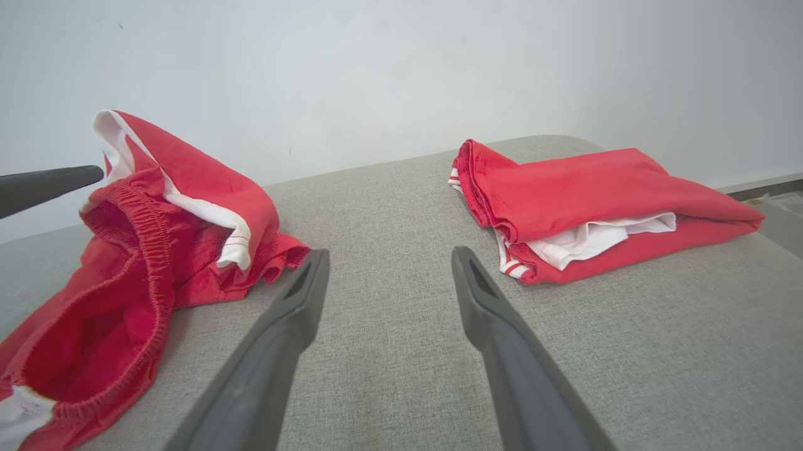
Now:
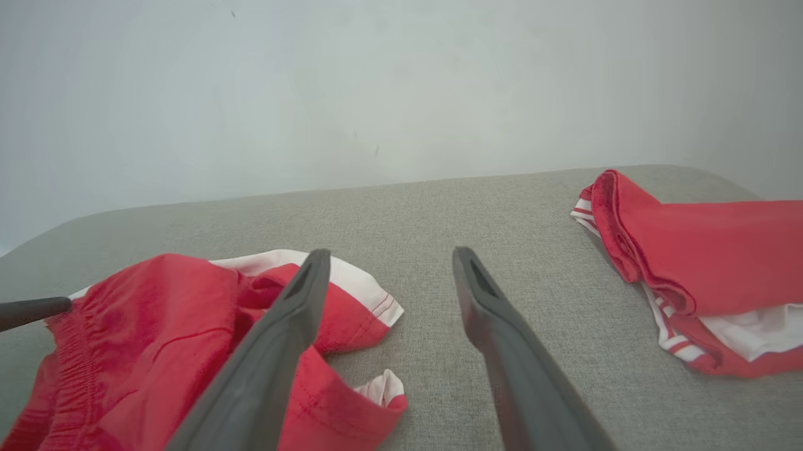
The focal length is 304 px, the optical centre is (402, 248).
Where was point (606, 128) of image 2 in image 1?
[494, 109]
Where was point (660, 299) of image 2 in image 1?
[502, 236]
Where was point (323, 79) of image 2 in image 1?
[223, 83]
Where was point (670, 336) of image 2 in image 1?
[507, 261]
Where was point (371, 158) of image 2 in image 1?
[285, 156]
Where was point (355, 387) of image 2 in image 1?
hidden
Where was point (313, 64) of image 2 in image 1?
[211, 69]
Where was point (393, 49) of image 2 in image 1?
[288, 49]
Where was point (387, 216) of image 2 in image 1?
[291, 204]
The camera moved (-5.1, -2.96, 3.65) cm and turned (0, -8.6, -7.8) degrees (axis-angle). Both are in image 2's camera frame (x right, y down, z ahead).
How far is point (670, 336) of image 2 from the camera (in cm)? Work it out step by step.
Same point in image 1: (507, 261)
Lens distortion: too large to triangulate
Depth ≈ 17.5 cm
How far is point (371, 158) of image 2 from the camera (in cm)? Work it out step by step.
Same point in image 1: (285, 156)
Lens distortion: small
Corrected for the turn = (285, 156) rotated by (0, 8.6, 7.8) degrees = (347, 148)
Parallax in x = 347 - 371 = -24 px
Pixels from centre = 347 - 402 = -55 px
Depth = (focal length · move right - pixels from centre · move ahead) / parallax = (304 · (-5.1) - (-55) · 3.65) / (-24) = (-1550.4 - (-200.75)) / (-24) = -1349.65 / (-24) = 56.2 cm
